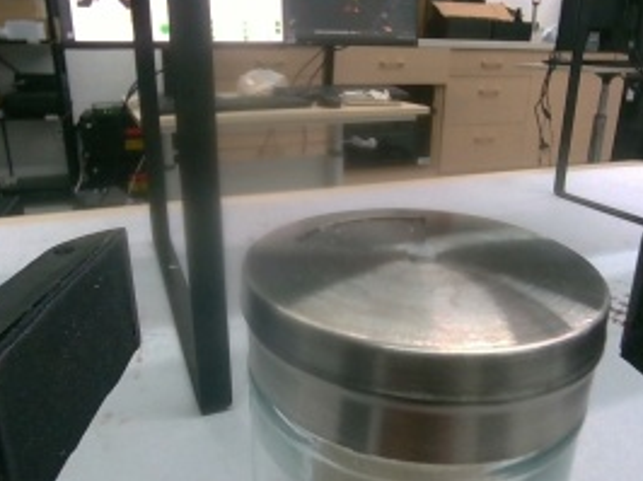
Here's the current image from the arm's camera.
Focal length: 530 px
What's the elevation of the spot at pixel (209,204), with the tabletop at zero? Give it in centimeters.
8.1 centimeters
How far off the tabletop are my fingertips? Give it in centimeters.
8.7 centimeters
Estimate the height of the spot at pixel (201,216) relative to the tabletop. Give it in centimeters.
7.8 centimeters
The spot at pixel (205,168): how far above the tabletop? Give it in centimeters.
9.3 centimeters
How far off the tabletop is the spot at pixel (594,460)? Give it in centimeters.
0.0 centimeters
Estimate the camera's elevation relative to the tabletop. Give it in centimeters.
12.8 centimeters
